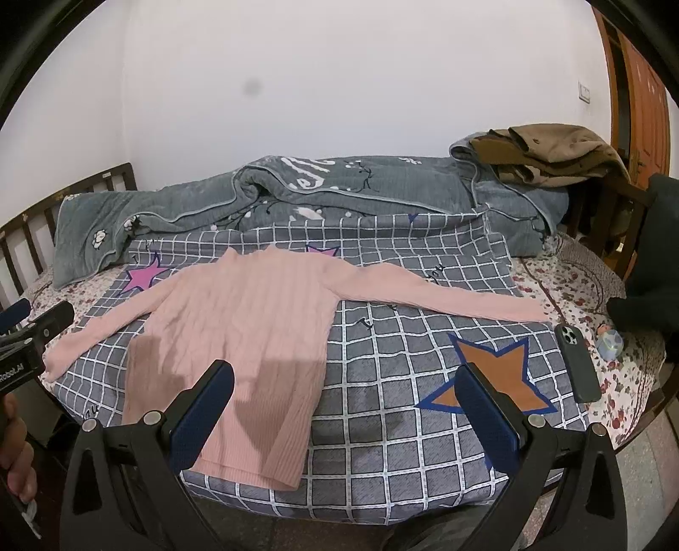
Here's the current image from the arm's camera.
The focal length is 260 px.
1. Need depth of the point at [562, 238] from the camera.
A: 95.6 centimeters
B: 63.3 centimeters
B
2. Depth of the point at [292, 408] from the viewer?
A: 14.7 centimeters
B: 8.2 centimeters
C: 47.1 centimeters
D: 26.3 centimeters
D
3. What distance is the point at [395, 477] from the camera at?
A: 13.7 centimeters
B: 22.4 centimeters
C: 36.8 centimeters
B
